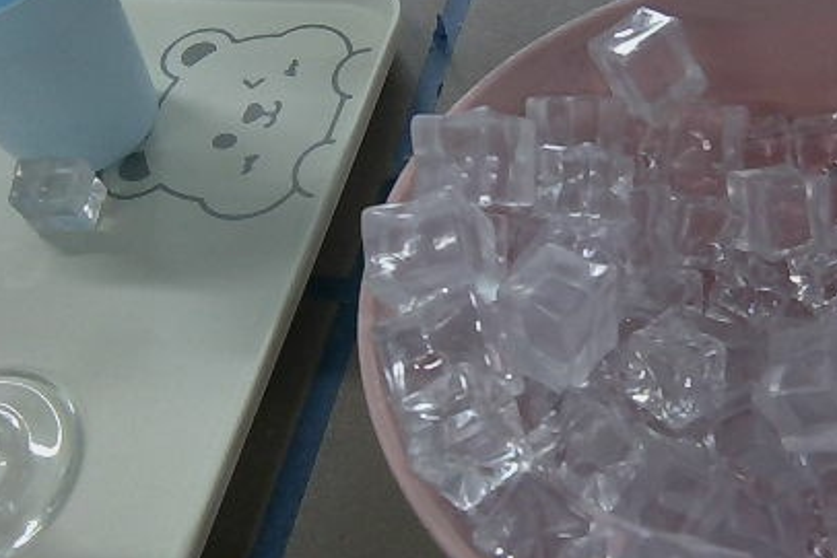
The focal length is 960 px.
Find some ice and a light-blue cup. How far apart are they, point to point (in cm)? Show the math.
Ice: pixel (58, 194), depth ≈ 35.7 cm
Light-blue cup: pixel (7, 15), depth ≈ 30.1 cm
Gap across the image ≈ 5.4 cm
Depth gap = 35.7 − 30.1 = 5.6 cm
Distance = √(gap across the image² + depth gap²) = √(5.4² + 5.6²) = 7.8 cm
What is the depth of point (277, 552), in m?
0.276
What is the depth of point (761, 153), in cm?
26.7
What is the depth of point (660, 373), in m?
0.225
